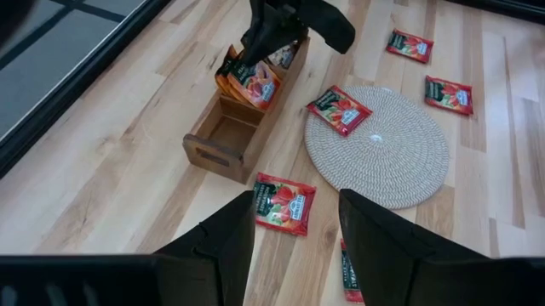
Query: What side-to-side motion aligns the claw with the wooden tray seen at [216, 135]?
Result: left: 8.8 centimeters
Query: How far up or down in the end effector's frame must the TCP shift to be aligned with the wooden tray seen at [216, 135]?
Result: down: 4.6 centimeters
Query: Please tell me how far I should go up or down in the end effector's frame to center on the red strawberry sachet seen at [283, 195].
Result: down: 10.6 centimeters
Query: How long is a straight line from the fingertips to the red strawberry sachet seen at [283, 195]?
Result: 22.9 centimeters
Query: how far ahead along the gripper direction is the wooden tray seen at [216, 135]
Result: 26.1 centimeters
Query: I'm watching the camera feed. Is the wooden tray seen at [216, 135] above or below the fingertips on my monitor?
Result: above
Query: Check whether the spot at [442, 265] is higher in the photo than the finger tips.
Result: no
